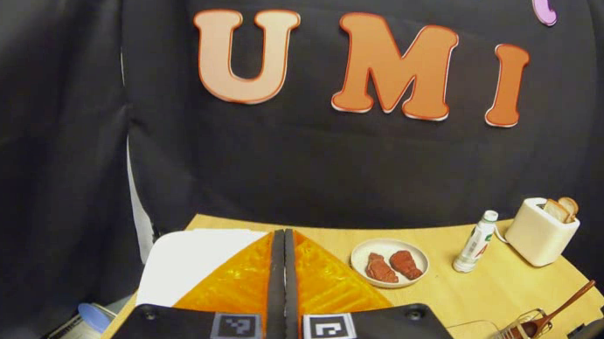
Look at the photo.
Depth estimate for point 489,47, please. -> 649 mm
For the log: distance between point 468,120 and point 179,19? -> 1001 mm
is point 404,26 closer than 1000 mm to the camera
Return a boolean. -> True
